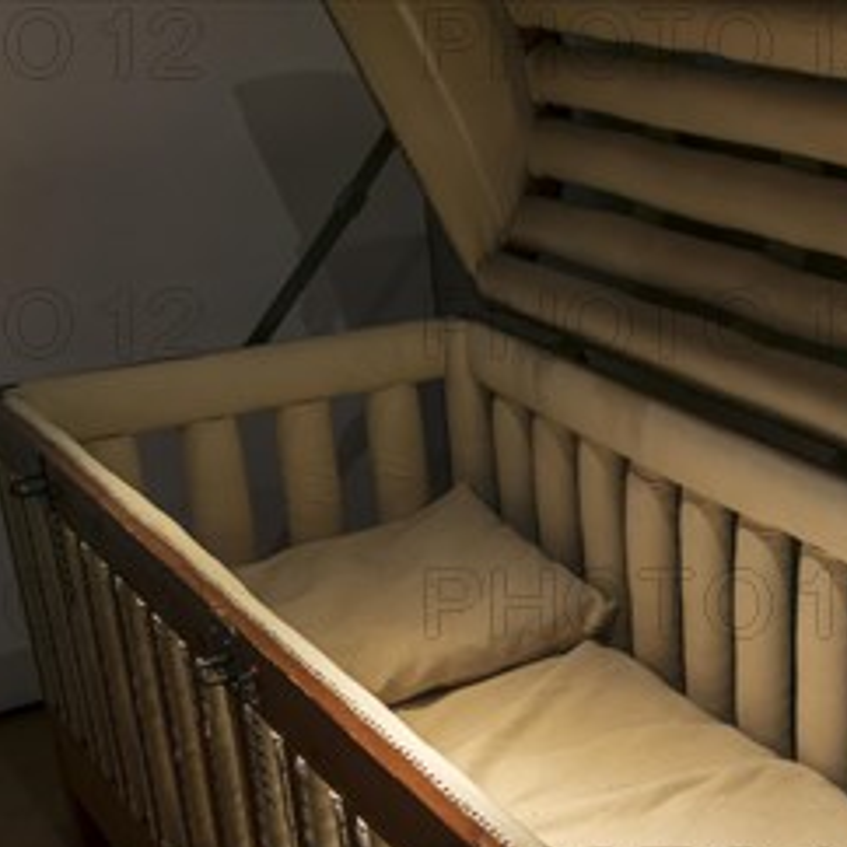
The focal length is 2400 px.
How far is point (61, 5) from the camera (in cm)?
383.1
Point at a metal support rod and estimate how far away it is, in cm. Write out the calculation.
Location: (327, 236)
Opposite edges: (257, 344), (393, 134)
Apparent span = sqrt((393 - 257)^2 + (344 - 134)^2) = 250 px
Physical span ≈ 37.8 cm
Distance = focal length * physical span / apparent span = 2400 * 37.8 / 250 = 362.9 cm
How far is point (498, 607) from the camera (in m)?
3.43
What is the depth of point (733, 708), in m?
3.39
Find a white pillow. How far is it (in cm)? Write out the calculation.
Location: (428, 600)
Opposite edges: (250, 589), (610, 603)
Apparent span = sqrt((610 - 250)^2 + (603 - 589)^2) = 360 px
Physical span ≈ 51.8 cm
Distance = focal length * physical span / apparent span = 2400 * 51.8 / 360 = 345.3 cm
